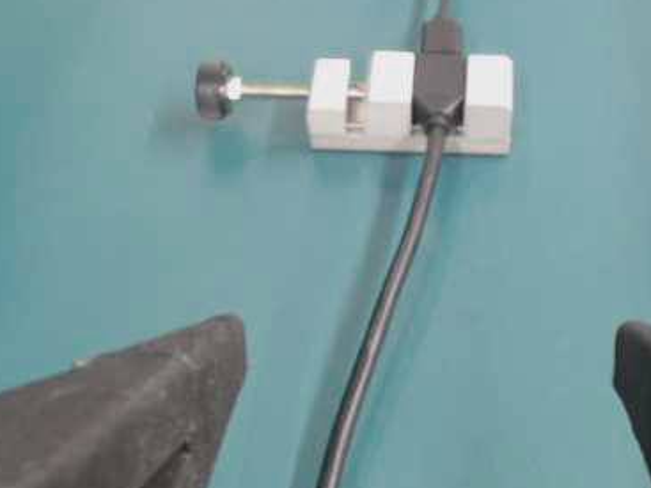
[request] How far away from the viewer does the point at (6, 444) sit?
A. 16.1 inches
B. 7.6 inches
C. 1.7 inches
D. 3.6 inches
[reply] D.
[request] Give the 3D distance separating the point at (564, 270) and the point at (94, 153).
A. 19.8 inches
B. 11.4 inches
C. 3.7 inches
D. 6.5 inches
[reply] D.
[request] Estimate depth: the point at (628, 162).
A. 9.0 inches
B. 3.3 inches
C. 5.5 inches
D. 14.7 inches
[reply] D.
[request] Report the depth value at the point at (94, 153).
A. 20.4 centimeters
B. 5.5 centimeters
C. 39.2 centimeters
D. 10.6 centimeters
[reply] C.
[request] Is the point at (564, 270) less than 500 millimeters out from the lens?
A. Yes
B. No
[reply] A.
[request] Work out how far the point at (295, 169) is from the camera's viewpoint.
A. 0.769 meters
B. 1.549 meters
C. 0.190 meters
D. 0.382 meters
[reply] D.
